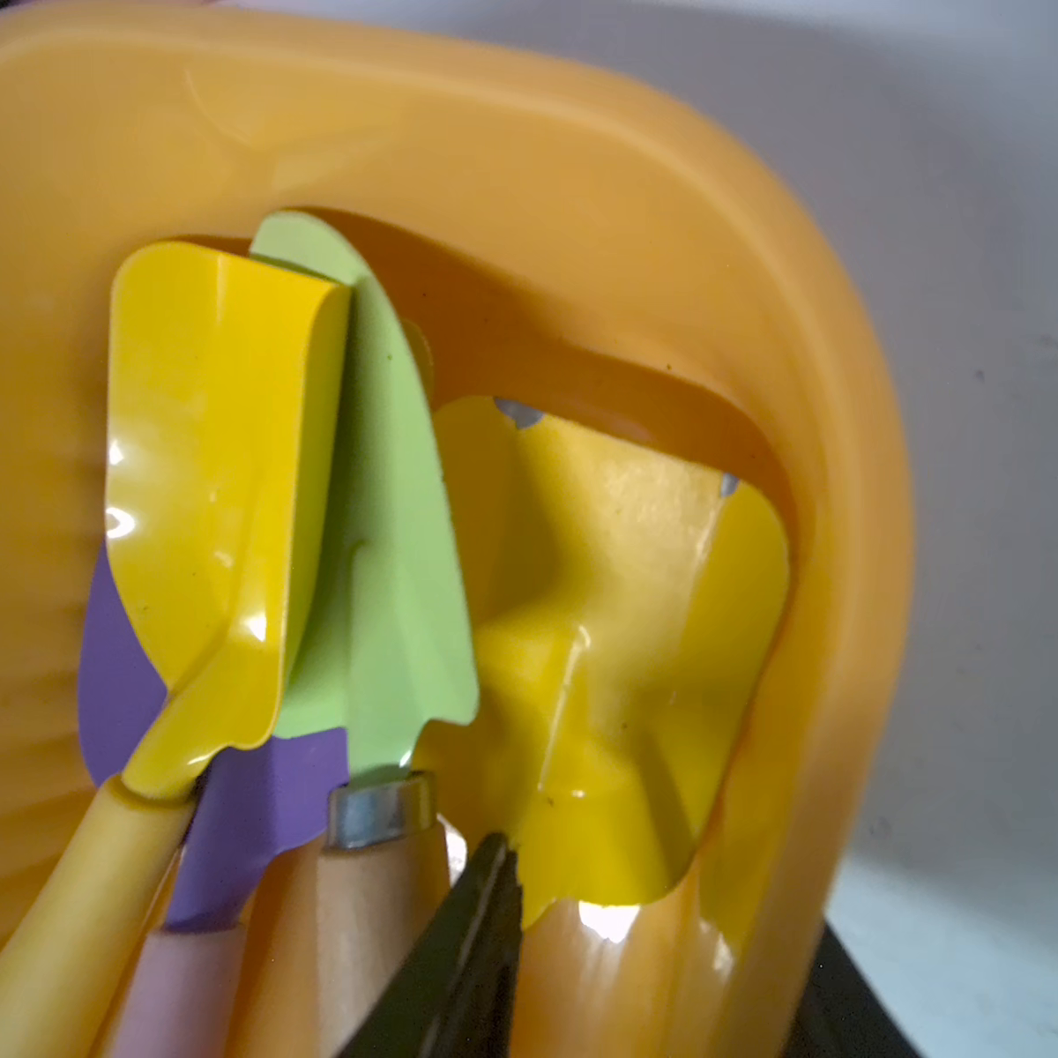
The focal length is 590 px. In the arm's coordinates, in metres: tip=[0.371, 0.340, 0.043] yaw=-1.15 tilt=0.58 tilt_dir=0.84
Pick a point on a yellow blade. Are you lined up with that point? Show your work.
Yellow blade: pixel (212, 458)
Spot straight below the gripper: (635, 835)
Offset right in the image ≈ -0.076 m
Offset up in the image ≈ 0.061 m
Image right, in the arm's axes = (cos(yaw), sin(yaw)) = (cos(-1.15), sin(-1.15)) = (0.408, -0.913)
Image up, in the arm's axes = (-sin(yaw), cos(yaw)) = (0.913, 0.408)
Move = offset right × image right + offset up × image up = -0.076 × (0.408, -0.913) + 0.061 × (0.913, 0.408) = (0.025, 0.094) m
New position = tip + move = (0.371, 0.340) + (0.025, 0.094) = (0.396, 0.434) m
Length of the move = √(0.025² + 0.094²) = 0.097 m
Lined up (within 0.02 m)? 0.097 ≥ 0.02, so no
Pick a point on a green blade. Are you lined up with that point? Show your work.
Green blade: pixel (394, 550)
Spot straight below the gripper: (635, 835)
Offset right in the image ≈ -0.040 m
Offset up in the image ≈ 0.046 m
Image right, in the arm's axes = (cos(yaw), sin(yaw)) = (cos(-1.15), sin(-1.15)) = (0.408, -0.913)
Image up, in the arm's axes = (-sin(yaw), cos(yaw)) = (0.913, 0.408)
Move = offset right × image right + offset up × image up = -0.040 × (0.408, -0.913) + 0.046 × (0.913, 0.408) = (0.026, 0.055) m
New position = tip + move = (0.371, 0.340) + (0.026, 0.055) = (0.397, 0.395) m
Length of the move = √(0.026² + 0.055²) = 0.061 m
Lined up (within 0.02 m)? 0.061 ≥ 0.02, so no
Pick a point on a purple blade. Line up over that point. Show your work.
Purple blade: pixel (247, 815)
Spot straight below the gripper: (635, 835)
Offset right in the image ≈ -0.078 m
Offset up in the image ≈ -0.003 m
Image right, in the arm's axes = (cos(yaw), sin(yaw)) = (cos(-1.15), sin(-1.15)) = (0.408, -0.913)
Image up, in the arm's axes = (-sin(yaw), cos(yaw)) = (0.913, 0.408)
Move = offset right × image right + offset up × image up = -0.078 × (0.408, -0.913) + (-0.003) × (0.913, 0.408) = (-0.035, 0.070) m
New position = tip + move = (0.371, 0.340) + (-0.035, 0.070) = (0.336, 0.410) m
Length of the move = √((-0.035)² + 0.070²) = 0.078 m
Already lined up (within 0.02 m)? 0.078 ≥ 0.02, so no
